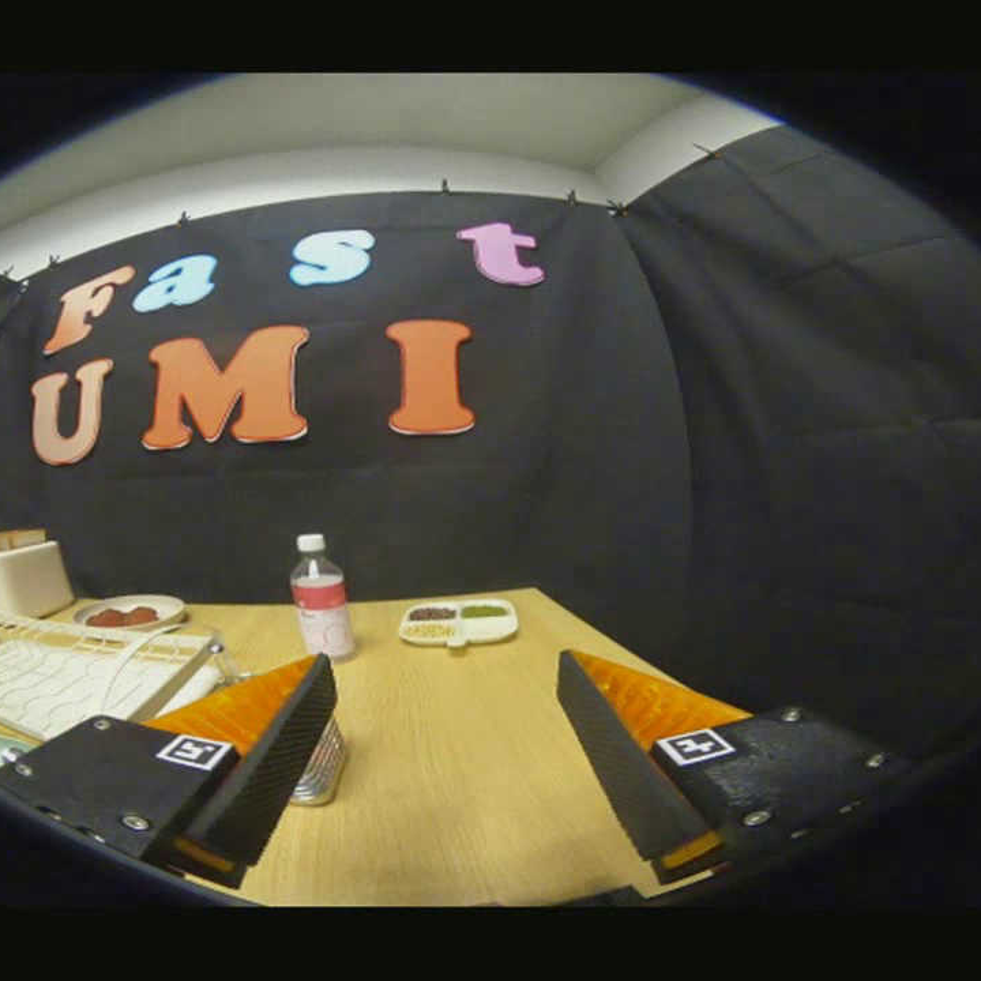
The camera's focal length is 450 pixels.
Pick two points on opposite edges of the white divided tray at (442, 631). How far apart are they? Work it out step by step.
Physical size ≈ 16.0 cm
Edges: (398, 628), (517, 618)
Apparent size = √((517 − 398)² + (628 − 618)²) = 119 px
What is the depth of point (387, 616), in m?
0.679
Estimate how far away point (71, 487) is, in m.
0.740
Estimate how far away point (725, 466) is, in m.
0.674
